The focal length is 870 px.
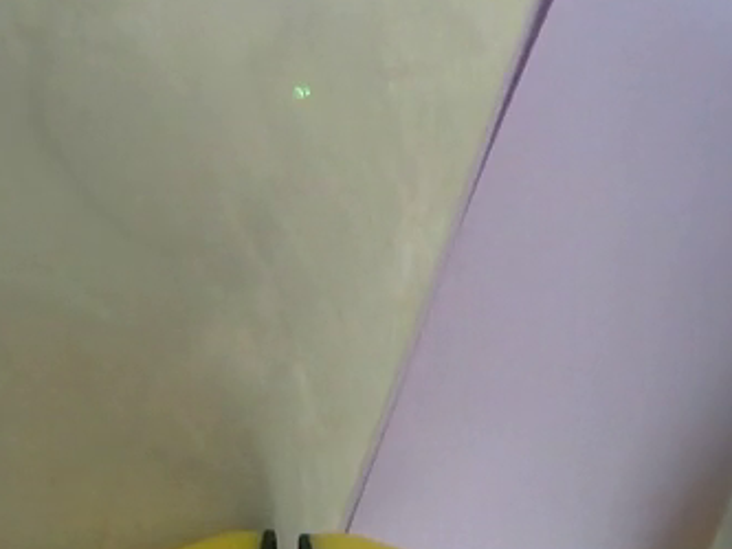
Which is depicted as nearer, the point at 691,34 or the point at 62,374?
the point at 62,374

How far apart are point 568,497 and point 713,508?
52mm

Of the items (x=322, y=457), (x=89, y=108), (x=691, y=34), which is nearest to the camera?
(x=89, y=108)

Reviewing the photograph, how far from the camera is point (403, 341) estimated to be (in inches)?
4.01

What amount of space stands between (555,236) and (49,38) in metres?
0.073

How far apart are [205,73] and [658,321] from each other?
0.302 ft

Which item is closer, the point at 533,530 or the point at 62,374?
the point at 62,374

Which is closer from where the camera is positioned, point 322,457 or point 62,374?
point 62,374

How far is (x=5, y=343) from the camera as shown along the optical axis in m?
0.069

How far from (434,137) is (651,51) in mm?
43

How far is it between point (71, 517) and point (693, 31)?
106 millimetres

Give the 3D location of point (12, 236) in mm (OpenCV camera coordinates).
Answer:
(-29, -3, 67)

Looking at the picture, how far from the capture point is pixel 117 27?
69 millimetres

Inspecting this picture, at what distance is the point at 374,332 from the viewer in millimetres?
98

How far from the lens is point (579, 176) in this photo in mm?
117

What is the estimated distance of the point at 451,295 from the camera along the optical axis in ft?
0.347

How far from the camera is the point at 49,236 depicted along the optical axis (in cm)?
6.9

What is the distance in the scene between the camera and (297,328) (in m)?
0.090

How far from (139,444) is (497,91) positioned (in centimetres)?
5.7

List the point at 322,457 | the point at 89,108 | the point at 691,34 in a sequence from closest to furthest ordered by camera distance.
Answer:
the point at 89,108 < the point at 322,457 < the point at 691,34

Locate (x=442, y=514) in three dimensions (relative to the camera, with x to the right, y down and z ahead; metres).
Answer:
(0.010, 0.031, 0.115)

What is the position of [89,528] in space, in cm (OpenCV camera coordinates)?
(-2.6, 2.4, 7.9)

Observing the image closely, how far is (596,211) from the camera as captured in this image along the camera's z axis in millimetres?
122
